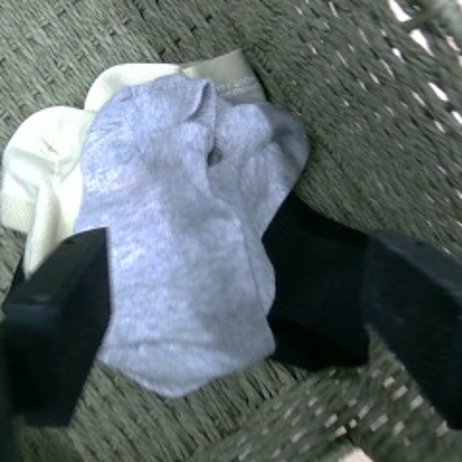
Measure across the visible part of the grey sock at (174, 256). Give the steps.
True span: about 13.3 cm
Opposite edges: (170, 395), (181, 78)
Span in pixels = sqrt((181 - 170)^2 + (395 - 78)^2) = 317 px
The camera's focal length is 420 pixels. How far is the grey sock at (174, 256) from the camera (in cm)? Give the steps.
Distance = focal length * true span / span in pixels = 420 * 13.3 / 317 = 17.6 cm
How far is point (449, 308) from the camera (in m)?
0.071
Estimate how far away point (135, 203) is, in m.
0.173
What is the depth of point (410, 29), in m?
0.123
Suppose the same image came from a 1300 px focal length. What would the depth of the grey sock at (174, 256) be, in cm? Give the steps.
Distance = focal length * true span / span in pixels = 1300 * 13.3 / 317 = 54.5 cm
